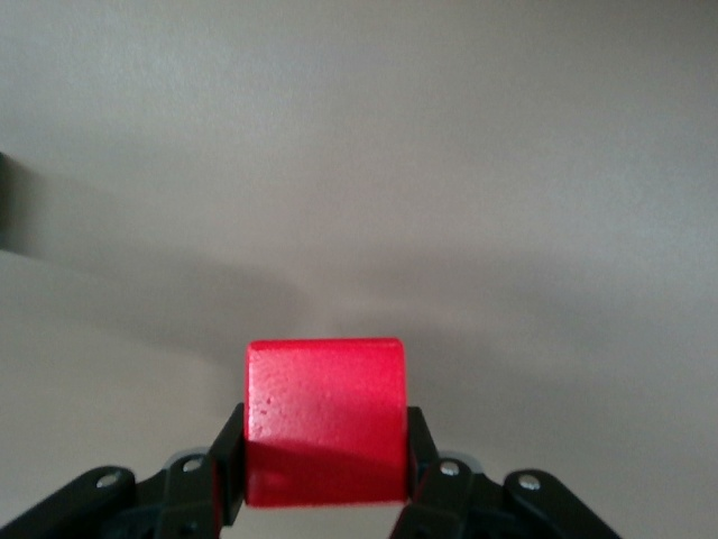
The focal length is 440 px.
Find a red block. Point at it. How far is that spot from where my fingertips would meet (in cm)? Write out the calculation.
Where the fingertips would meet: at (333, 429), depth ≈ 16.4 cm
Red block: at (325, 401), depth ≈ 13.9 cm
Forward = object depth − fingertip depth = 13.9 − 16.4 = -2.5 cm
Right of the fingertips ≈ -0.1 cm
Down from the fingertips ≈ -1.8 cm
Distance = √(forward² + right² + down²) = √((-2.5)² + (-0.1)² + (-1.8)²) = 3.1 cm
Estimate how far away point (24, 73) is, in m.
0.236
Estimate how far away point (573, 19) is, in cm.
23.1
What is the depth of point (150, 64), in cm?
23.5
